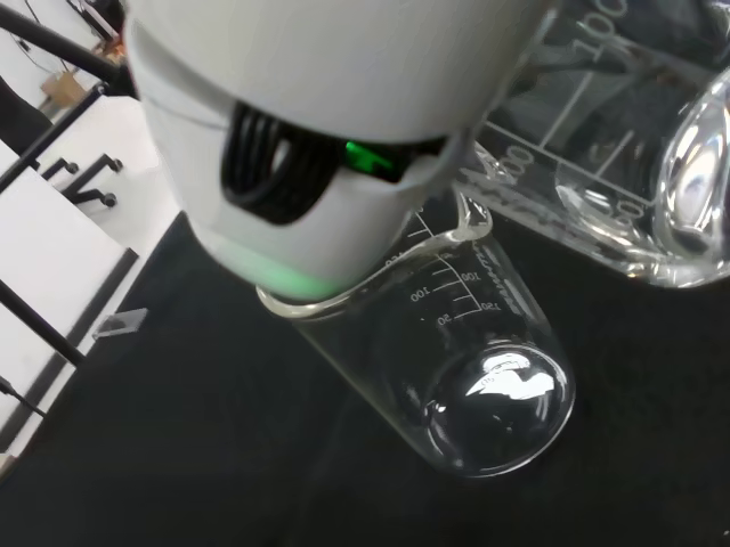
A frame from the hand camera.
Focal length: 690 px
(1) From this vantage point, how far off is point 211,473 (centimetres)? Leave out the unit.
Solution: 31.2
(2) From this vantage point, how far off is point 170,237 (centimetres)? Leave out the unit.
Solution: 51.4
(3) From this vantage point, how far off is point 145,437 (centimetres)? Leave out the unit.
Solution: 36.0
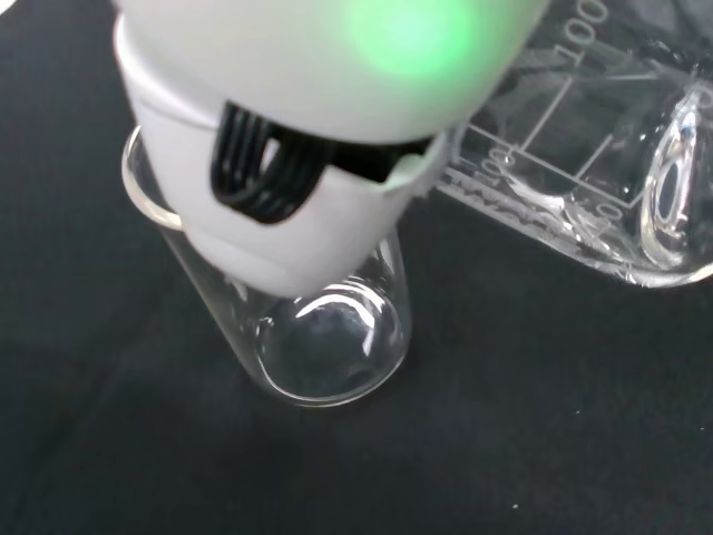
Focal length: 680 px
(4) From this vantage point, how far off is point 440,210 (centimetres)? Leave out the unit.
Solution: 27.5
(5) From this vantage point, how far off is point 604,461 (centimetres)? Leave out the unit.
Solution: 20.2
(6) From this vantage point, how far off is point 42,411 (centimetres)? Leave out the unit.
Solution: 24.9
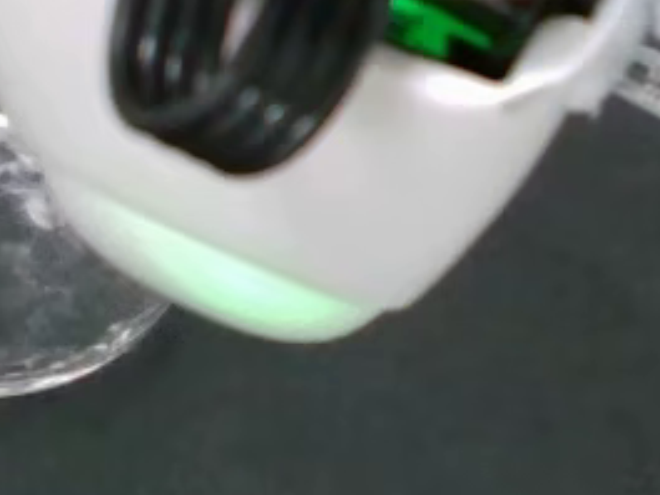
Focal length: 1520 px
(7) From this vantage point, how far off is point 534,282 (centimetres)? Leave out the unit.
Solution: 26.1
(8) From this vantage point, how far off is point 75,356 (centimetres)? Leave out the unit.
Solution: 23.2
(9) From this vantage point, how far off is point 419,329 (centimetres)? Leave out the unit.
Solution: 25.1
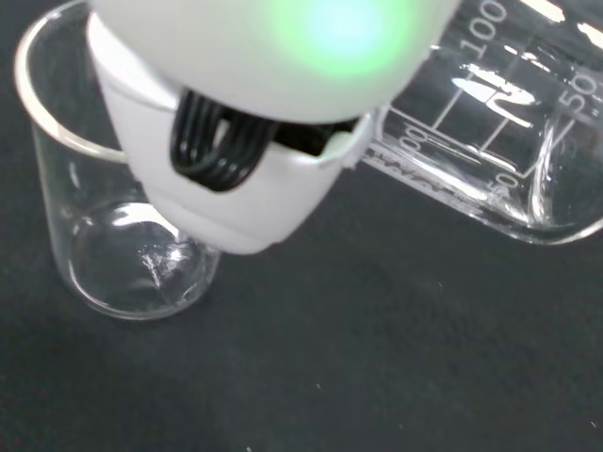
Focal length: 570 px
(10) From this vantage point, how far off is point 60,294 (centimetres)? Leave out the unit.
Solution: 21.6
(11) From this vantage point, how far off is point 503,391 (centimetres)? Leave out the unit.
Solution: 24.4
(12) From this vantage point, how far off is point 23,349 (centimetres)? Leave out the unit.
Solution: 20.2
